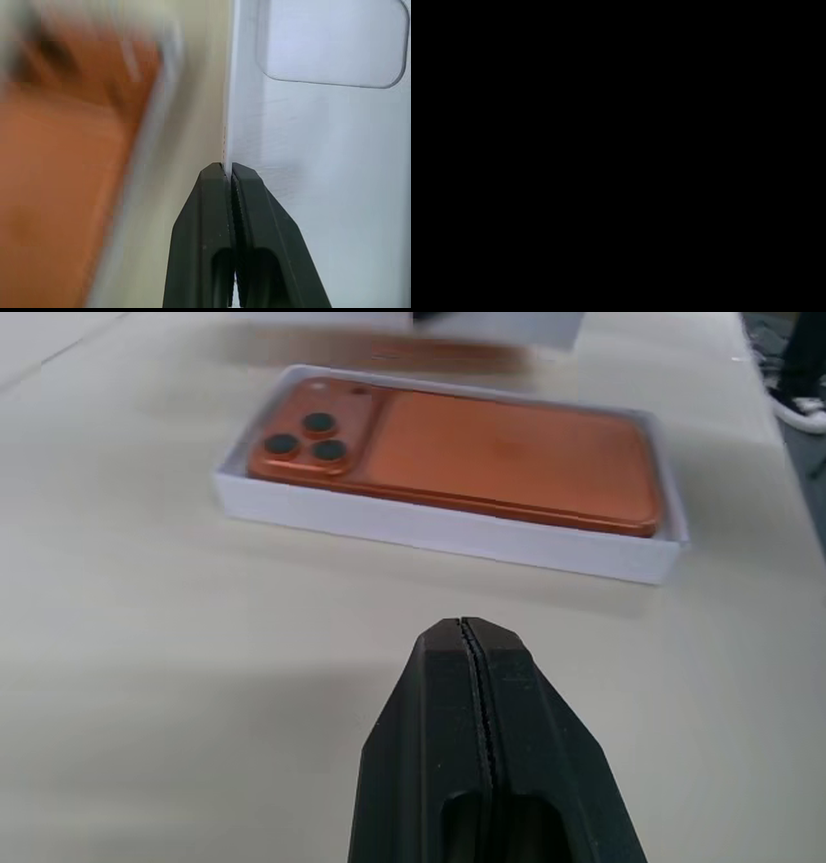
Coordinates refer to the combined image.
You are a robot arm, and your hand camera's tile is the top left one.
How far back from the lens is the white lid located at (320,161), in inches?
4.4 inches.
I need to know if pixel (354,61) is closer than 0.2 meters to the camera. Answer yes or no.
Yes.
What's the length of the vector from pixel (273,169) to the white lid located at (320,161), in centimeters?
2.3 centimeters.
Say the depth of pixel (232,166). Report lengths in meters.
0.088 meters.
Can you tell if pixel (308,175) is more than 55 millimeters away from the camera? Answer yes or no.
Yes.
